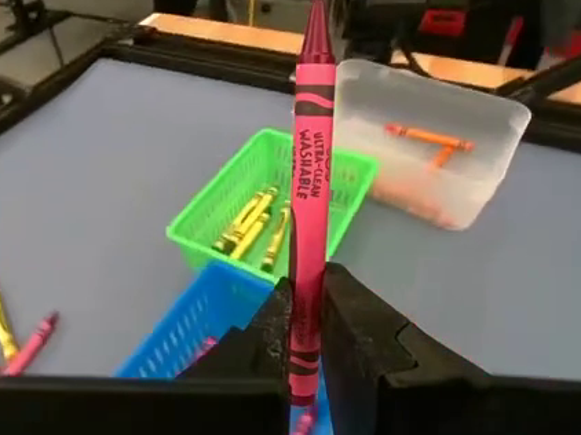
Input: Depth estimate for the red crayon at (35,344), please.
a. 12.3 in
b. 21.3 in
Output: a
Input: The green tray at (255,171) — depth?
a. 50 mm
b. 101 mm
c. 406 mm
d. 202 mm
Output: c
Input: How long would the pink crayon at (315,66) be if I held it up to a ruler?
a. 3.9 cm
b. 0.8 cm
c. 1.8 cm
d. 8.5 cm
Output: d
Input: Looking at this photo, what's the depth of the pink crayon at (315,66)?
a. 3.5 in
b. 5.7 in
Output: a
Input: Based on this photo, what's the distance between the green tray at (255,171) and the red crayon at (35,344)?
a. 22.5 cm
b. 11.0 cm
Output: a
